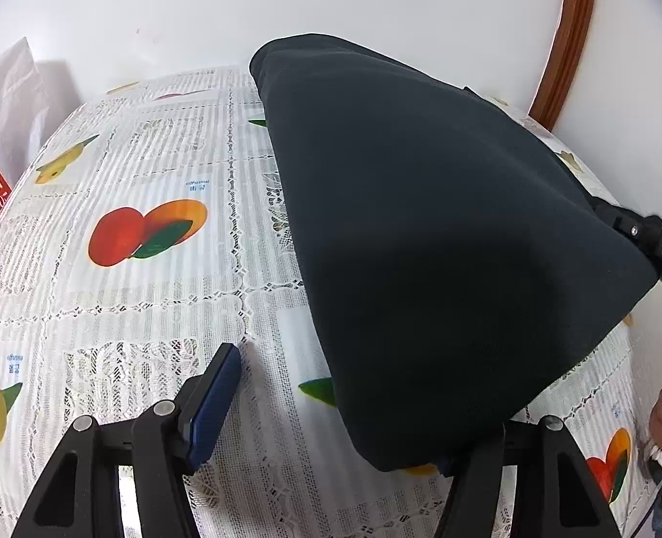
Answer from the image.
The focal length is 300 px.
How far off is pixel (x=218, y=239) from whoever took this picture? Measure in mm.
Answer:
roughly 175 millimeters
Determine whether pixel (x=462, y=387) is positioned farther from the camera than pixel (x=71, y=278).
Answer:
no
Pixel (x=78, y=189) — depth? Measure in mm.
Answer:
roughly 190 millimeters
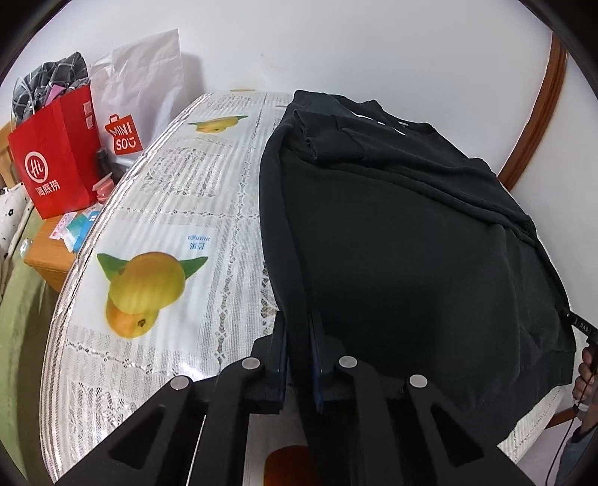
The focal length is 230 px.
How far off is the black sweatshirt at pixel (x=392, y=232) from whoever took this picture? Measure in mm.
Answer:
roughly 182 millimeters
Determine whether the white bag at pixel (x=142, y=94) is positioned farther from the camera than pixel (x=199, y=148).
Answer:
yes
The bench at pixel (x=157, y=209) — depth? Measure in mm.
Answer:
roughly 162 millimeters
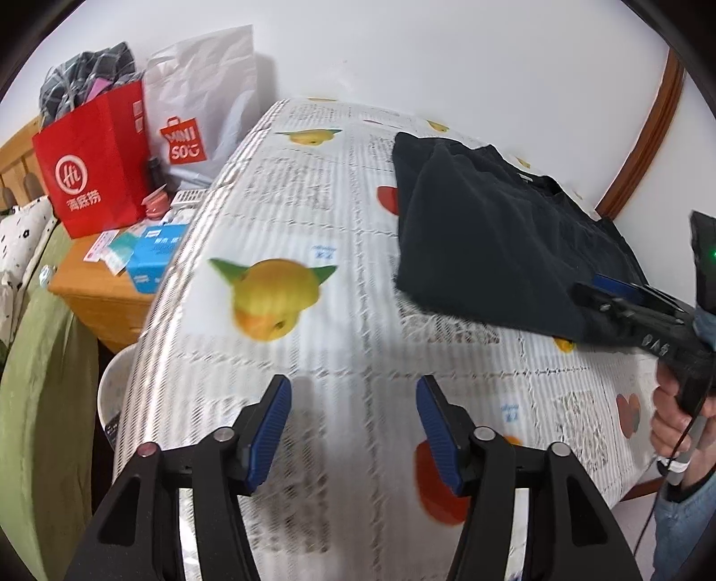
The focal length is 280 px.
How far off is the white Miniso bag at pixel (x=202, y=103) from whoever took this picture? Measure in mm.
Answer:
roughly 306 millimeters
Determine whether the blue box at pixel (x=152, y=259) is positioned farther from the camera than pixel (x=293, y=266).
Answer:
yes
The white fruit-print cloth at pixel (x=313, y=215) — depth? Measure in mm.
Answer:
roughly 214 millimeters
